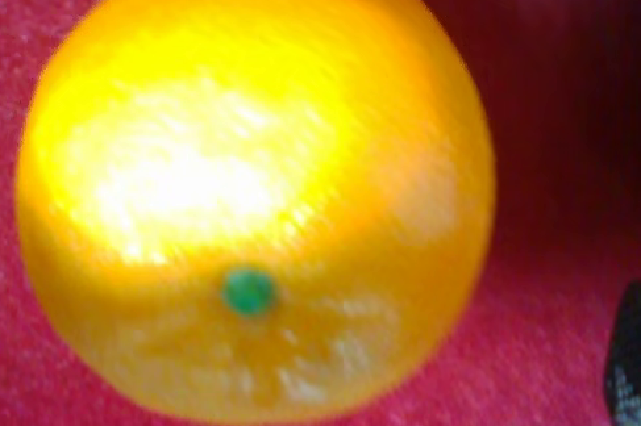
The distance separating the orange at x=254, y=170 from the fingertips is 3.8 cm.
